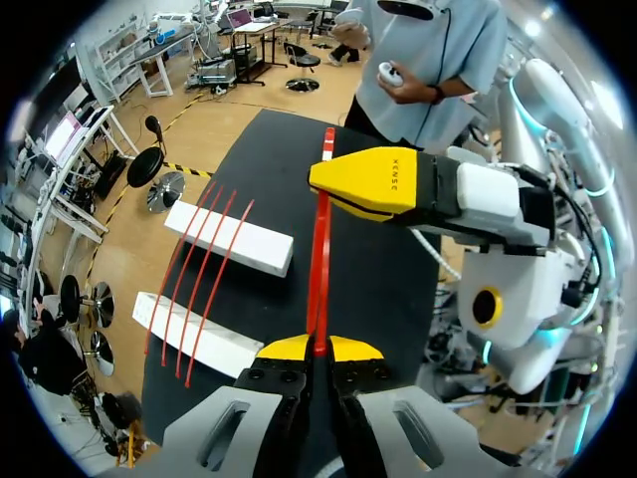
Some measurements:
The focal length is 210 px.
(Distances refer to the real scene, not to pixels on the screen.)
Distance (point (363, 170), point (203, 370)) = 52.1 cm.
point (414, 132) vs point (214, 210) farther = Point (414, 132).
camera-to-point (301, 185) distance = 54.6 cm.
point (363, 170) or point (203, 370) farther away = Point (203, 370).
